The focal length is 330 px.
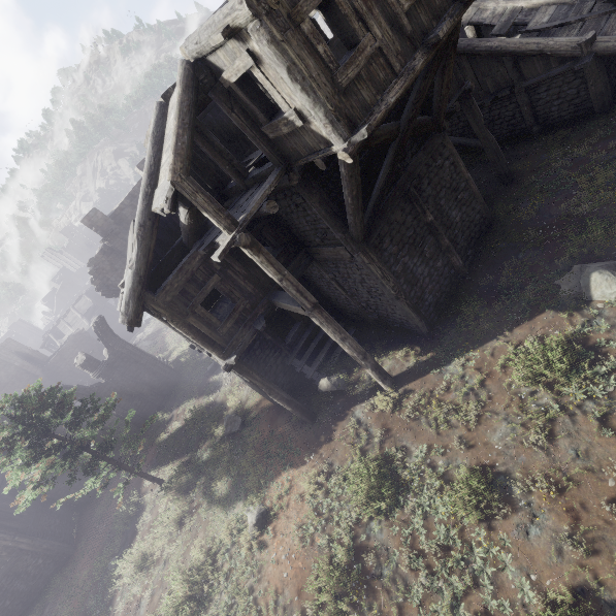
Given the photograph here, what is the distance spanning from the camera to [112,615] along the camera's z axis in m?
13.3

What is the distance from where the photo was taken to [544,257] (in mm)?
9976

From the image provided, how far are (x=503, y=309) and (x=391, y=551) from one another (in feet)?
24.1

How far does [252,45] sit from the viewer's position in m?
5.77

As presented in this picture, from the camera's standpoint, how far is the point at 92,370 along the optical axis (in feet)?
71.5

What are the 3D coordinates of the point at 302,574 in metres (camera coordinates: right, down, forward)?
(-0.14, 7.42, 9.19)

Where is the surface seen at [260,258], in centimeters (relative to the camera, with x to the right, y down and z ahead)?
(-116, -121, 813)

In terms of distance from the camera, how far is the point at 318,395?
13.2 meters

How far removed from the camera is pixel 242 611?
31.7 feet

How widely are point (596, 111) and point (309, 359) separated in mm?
15122

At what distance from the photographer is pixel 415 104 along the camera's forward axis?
8.05 meters

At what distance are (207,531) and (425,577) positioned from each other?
29.2 feet

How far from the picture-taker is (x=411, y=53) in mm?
6875

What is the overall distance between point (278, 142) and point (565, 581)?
33.8 ft

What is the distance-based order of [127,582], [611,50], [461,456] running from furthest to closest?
[127,582] → [611,50] → [461,456]

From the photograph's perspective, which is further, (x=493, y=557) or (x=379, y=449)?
(x=379, y=449)

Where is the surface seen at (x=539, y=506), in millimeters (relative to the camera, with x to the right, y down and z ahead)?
(4691, 4025, 6601)

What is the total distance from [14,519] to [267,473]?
666 inches

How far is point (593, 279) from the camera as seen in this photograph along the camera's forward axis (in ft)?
26.5

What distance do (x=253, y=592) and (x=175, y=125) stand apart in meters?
12.6

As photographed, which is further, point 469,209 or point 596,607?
point 469,209

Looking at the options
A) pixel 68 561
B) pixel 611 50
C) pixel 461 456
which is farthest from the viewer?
pixel 68 561

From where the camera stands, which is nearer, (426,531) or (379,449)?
(426,531)
